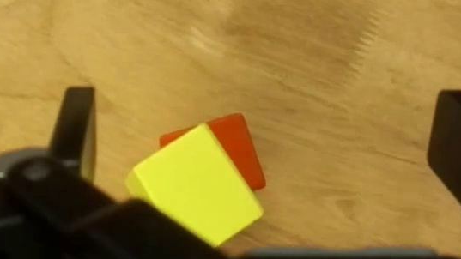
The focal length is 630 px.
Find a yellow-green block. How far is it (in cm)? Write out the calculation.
Position in the image: (186, 178)
Opposite edges: (161, 148), (224, 240)
Size in the image = √((224 - 161)² + (240 - 148)²) = 112 px
True size ≈ 3.3 cm
Distance = focal length · true size / size in the image = 630 · 3.3 / 112 = 18.6 cm
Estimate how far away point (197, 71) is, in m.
0.27
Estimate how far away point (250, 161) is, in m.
0.23
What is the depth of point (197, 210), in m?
0.19
